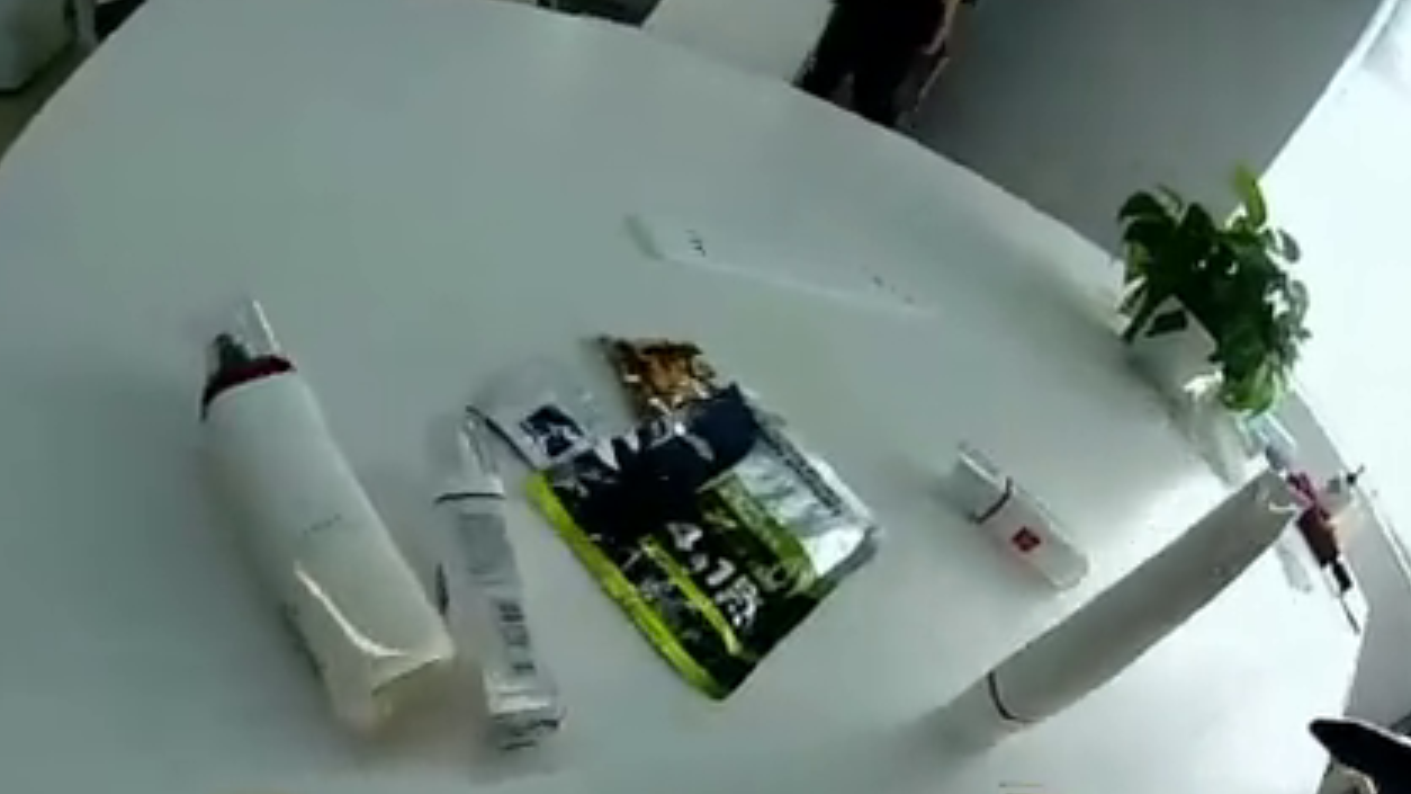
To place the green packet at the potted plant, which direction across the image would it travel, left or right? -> right
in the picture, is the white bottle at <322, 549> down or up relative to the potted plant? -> down
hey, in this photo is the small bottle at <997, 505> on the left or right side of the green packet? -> right
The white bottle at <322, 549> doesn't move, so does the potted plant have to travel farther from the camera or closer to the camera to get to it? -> closer
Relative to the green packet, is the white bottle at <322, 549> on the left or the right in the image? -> left
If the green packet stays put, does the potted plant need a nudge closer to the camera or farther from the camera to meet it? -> closer
